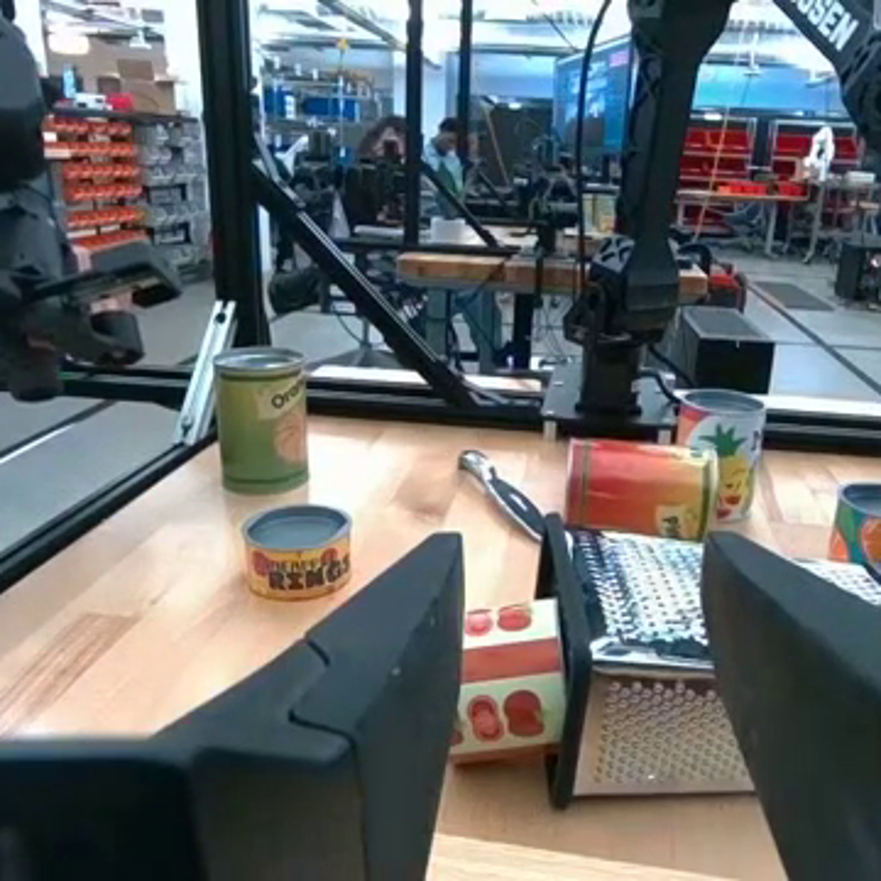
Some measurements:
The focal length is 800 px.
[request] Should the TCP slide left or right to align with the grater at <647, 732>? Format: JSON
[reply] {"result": "right"}
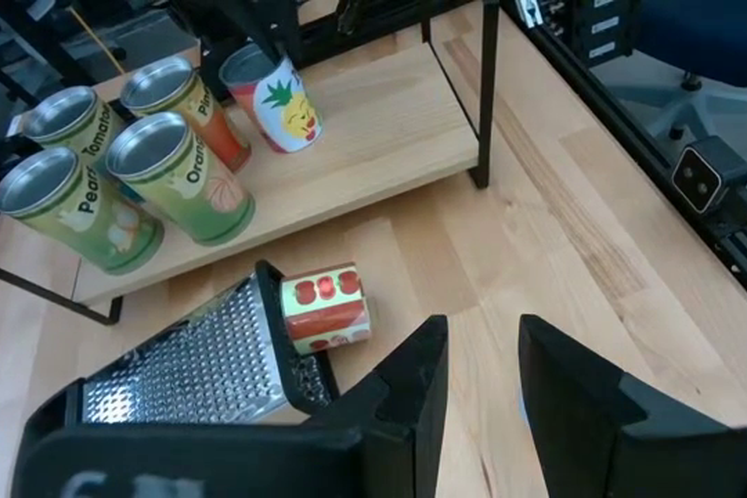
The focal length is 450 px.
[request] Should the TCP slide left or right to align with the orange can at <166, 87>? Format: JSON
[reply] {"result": "left"}
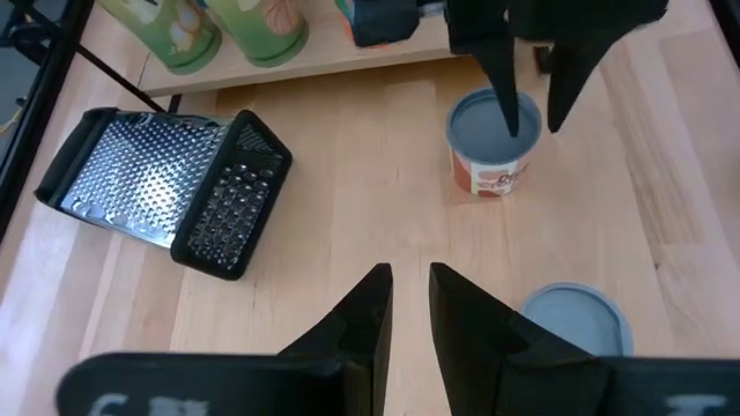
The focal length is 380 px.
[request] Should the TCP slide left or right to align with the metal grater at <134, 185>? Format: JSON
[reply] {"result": "left"}
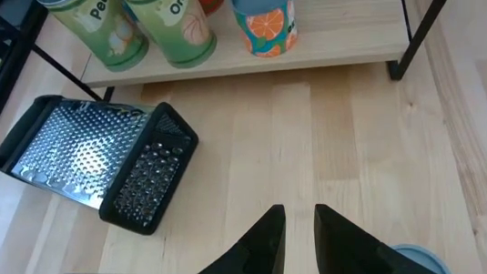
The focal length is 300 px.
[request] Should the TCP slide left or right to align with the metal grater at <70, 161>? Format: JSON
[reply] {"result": "left"}
